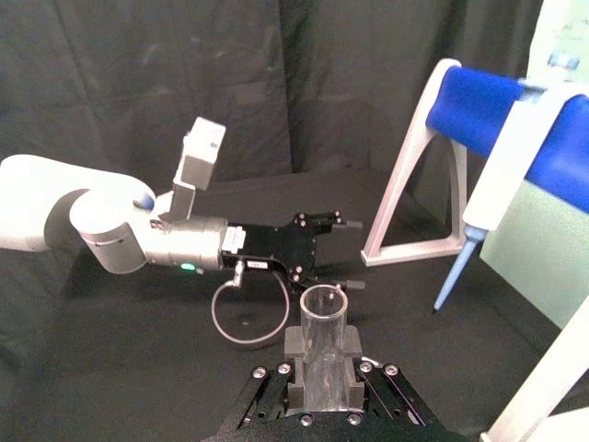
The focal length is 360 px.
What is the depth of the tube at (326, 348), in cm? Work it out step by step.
Physical size ≈ 1.6 cm
Endpoints: (303, 348), (343, 348)
Size in the image = 343 − 303 = 40 px
Depth = focal length × physical size ÷ size in the image = 360 × 1.6 ÷ 40 = 14.4 cm
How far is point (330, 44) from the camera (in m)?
0.706
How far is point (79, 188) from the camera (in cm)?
38.9
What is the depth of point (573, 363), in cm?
24.1
